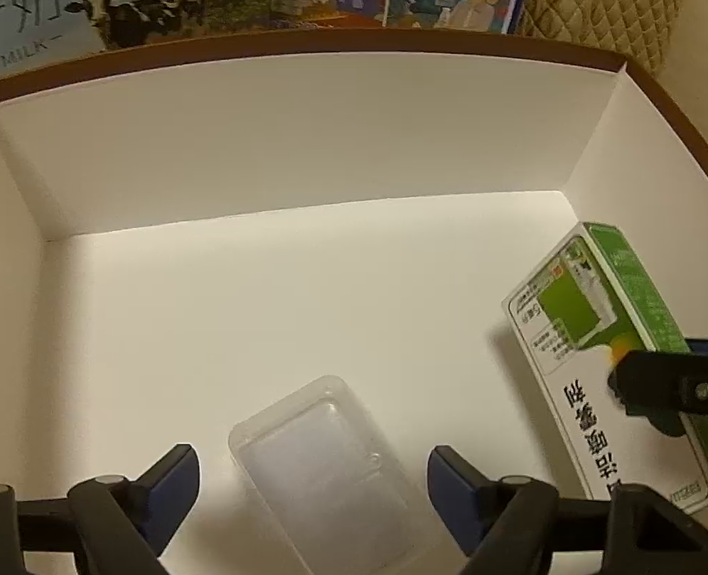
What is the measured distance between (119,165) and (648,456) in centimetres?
26.9

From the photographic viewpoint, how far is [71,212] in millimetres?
266

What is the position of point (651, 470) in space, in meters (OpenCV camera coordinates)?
(0.103, 0.060, 0.153)

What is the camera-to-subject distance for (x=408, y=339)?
271 millimetres

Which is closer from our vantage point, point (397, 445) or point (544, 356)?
point (544, 356)

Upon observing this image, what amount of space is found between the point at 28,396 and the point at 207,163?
15.0 centimetres

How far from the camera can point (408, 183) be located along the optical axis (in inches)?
12.31

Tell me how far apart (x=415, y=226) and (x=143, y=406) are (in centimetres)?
18.3

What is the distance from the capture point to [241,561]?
0.201 m

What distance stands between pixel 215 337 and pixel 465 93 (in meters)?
0.181

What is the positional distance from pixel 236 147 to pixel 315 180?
0.052m

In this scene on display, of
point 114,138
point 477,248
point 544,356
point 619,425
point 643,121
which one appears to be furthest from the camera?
point 477,248

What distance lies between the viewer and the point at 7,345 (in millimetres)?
204

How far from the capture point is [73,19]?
0.252m

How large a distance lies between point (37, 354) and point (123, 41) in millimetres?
198

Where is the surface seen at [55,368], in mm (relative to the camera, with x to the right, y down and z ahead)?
(-151, 39, 237)

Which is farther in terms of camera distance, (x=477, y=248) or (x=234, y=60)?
(x=477, y=248)

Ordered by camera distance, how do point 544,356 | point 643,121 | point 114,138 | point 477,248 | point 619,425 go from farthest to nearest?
point 477,248, point 643,121, point 114,138, point 544,356, point 619,425

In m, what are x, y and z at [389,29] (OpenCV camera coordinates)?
(0.018, -0.121, 0.227)

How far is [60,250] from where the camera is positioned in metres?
0.275

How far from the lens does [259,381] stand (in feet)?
0.818

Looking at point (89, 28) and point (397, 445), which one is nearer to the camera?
point (397, 445)

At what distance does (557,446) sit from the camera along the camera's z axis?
9.68 inches
